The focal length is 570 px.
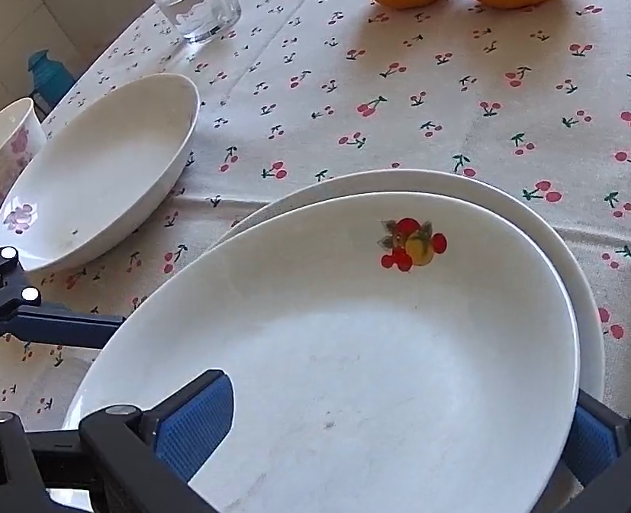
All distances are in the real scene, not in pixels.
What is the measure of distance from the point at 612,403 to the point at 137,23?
2.077 feet

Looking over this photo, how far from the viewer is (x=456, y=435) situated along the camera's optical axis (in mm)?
138

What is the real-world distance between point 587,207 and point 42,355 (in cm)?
30.4

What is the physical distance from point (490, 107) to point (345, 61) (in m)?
0.12

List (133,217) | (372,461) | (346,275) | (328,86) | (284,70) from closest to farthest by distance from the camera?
1. (372,461)
2. (346,275)
3. (133,217)
4. (328,86)
5. (284,70)

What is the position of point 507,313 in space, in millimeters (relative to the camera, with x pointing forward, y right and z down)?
(143, 50, 15)

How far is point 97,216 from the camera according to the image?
1.230ft

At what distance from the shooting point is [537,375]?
0.12m

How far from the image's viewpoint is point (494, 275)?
0.15 metres

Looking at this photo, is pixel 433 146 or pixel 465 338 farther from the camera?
pixel 433 146

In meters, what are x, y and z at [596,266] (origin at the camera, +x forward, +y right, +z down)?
(0.200, 0.108, 0.004)

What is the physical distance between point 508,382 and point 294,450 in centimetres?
6.5

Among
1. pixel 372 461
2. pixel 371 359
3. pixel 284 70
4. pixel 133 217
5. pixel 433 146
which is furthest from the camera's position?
pixel 284 70

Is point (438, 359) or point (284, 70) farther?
point (284, 70)

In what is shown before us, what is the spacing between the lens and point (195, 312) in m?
0.21

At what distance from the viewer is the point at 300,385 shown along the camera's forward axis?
17.3 cm

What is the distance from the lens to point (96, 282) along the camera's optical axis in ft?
1.08

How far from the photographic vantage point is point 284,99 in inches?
14.30

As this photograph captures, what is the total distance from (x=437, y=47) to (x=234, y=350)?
23.6 centimetres

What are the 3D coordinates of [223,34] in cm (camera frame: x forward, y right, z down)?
(47.6, -8.5, -19.6)

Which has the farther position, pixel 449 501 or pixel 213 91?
pixel 213 91

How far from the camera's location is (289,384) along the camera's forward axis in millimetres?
175

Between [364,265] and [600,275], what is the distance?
9.3 cm
